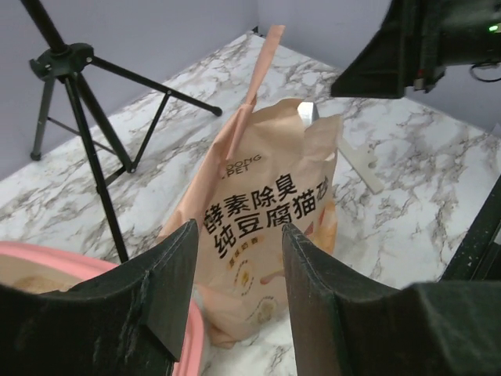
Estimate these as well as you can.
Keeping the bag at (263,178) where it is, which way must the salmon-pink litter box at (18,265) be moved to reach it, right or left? right
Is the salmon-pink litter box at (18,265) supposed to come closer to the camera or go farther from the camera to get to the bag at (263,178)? closer
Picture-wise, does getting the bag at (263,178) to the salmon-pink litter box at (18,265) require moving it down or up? down
